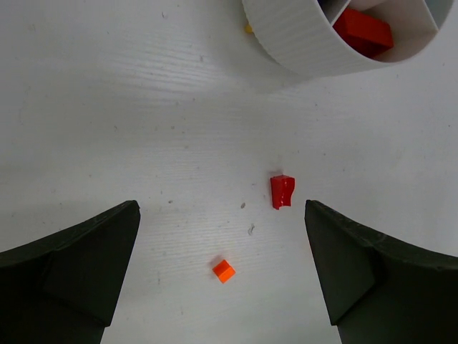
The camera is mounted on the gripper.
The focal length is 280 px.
Prompt: To put the red brick at (366, 31) dead centre, is aiming the camera a bit more to the right the correct fix?
Response: Yes

Prompt: Knock the red lego at (282, 190) into the red brick at (366, 31): which way does the red brick at (366, 31) go on camera, left or right?
Response: Right

